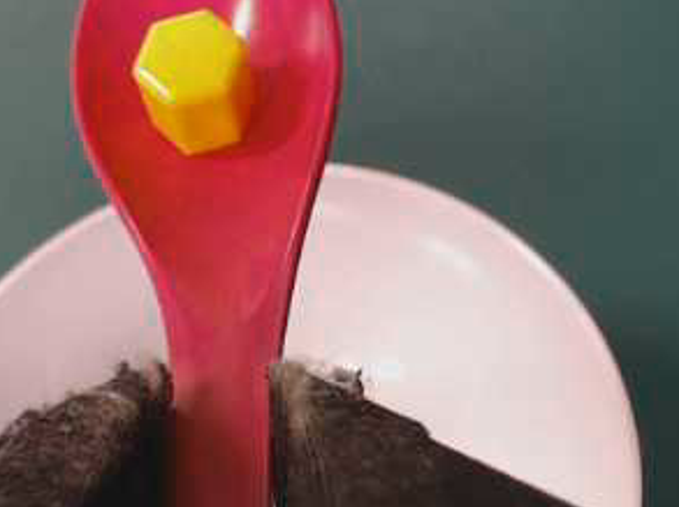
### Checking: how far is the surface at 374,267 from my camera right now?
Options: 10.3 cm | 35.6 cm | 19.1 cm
35.6 cm

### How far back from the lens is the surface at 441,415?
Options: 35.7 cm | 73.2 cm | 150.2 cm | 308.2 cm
35.7 cm

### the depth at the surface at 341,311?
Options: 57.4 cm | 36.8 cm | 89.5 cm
36.8 cm

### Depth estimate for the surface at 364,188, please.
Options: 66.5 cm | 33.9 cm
33.9 cm

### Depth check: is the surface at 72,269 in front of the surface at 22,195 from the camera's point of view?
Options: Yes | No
Yes

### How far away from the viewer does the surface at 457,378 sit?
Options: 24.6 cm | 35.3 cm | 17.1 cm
35.3 cm

